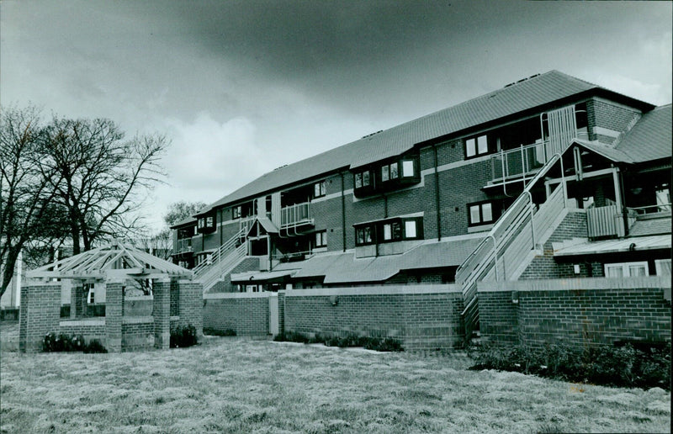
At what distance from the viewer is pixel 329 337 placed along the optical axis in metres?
14.1

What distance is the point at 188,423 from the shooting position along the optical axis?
509 cm

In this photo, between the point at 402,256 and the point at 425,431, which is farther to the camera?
the point at 402,256

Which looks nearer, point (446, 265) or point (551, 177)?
point (551, 177)

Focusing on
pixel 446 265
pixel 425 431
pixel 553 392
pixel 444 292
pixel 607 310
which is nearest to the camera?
pixel 425 431

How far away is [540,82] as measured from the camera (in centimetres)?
1505

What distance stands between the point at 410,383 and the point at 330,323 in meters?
7.43

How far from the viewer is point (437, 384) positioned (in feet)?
21.8

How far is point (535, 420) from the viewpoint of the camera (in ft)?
12.7

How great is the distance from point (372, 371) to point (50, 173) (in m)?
6.37

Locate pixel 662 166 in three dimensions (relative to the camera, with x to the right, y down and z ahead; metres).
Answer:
(1.92, -0.29, 2.96)

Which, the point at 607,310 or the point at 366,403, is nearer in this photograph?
the point at 366,403

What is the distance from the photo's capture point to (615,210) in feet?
35.5

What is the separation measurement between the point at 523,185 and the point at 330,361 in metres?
8.80

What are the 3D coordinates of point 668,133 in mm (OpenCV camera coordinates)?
(1259, -317, 1908)

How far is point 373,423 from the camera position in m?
4.69

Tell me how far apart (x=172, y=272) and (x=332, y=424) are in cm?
1130

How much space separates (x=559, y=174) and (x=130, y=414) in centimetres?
1194

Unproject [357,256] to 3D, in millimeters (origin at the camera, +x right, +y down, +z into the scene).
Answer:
(835, 1620, 20391)

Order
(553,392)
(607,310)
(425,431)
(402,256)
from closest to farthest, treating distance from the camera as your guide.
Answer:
1. (425,431)
2. (553,392)
3. (607,310)
4. (402,256)

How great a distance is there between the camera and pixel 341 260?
20.6 metres

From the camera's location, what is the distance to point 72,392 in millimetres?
7137

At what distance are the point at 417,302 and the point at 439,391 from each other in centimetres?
599
